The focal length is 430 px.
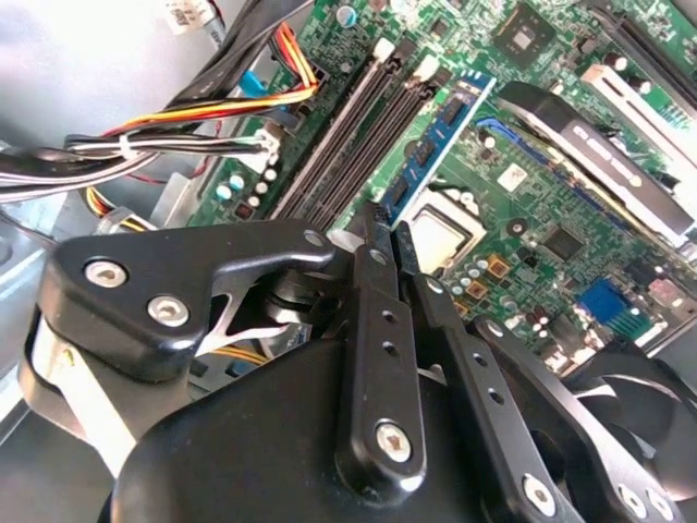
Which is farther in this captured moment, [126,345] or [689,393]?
[689,393]

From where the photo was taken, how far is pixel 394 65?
19.5 centimetres

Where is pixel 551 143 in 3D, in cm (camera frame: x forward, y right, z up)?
(16.1, 7.7, 4.3)

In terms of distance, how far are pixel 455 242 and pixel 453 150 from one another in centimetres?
5.2

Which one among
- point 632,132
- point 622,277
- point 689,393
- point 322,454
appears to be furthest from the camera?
point 622,277

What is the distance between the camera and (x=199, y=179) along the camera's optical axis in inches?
9.70

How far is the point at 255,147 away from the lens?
0.20 m

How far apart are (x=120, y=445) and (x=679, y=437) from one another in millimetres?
218

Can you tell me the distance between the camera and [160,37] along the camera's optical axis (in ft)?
0.72

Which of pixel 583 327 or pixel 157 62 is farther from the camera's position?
pixel 583 327

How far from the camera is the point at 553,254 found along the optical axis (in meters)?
0.26

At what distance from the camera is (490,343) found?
0.11 m

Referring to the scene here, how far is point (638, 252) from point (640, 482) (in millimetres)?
214

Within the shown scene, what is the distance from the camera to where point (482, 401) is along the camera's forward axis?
8.0 centimetres

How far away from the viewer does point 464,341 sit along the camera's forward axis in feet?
0.32

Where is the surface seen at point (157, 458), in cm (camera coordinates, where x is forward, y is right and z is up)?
(5.4, -2.4, -2.5)

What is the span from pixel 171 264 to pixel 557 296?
9.99 inches

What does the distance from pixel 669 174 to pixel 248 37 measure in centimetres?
22.5

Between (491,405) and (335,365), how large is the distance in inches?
1.18

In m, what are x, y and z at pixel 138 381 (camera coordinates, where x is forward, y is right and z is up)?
(0.070, -0.034, -0.020)

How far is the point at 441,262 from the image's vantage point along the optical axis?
0.837 feet

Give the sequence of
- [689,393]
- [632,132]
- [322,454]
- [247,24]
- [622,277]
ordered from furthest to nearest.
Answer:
[622,277] > [632,132] > [689,393] > [247,24] > [322,454]

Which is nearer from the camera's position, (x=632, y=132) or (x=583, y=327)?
(x=632, y=132)
